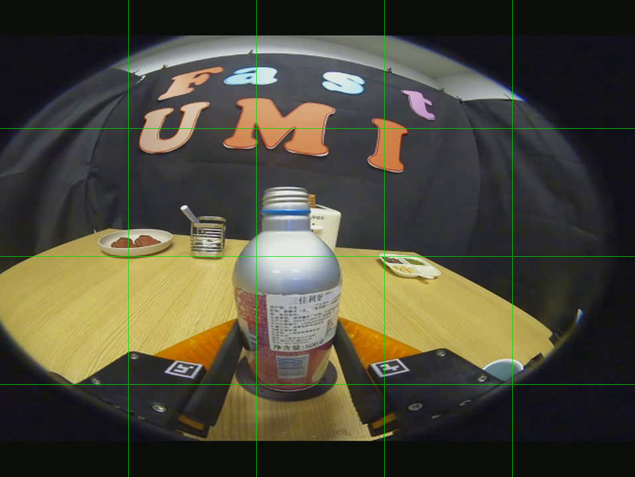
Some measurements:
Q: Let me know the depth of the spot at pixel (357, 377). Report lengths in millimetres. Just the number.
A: 75
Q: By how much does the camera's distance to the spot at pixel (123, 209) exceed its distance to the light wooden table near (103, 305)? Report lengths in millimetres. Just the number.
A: 466
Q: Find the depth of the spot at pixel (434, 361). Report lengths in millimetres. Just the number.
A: 70
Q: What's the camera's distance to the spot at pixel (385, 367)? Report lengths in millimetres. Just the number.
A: 71
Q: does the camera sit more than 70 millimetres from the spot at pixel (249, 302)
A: Yes.
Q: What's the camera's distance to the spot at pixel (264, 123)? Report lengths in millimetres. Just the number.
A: 665
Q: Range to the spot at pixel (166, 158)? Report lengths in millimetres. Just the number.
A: 624
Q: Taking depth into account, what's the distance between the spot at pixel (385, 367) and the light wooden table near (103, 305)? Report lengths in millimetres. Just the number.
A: 316
